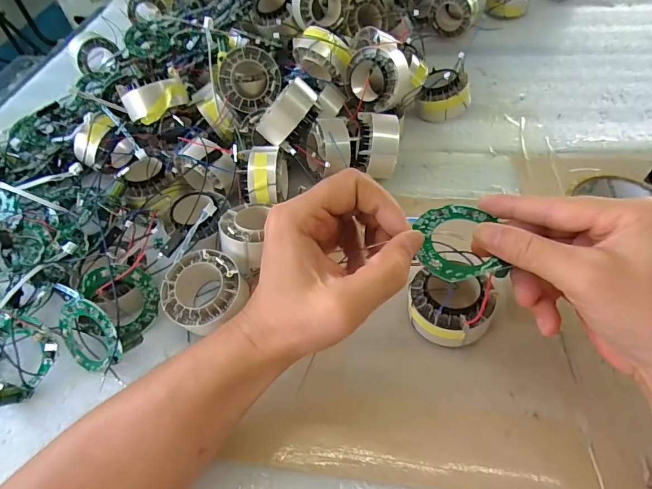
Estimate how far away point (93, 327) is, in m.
0.323
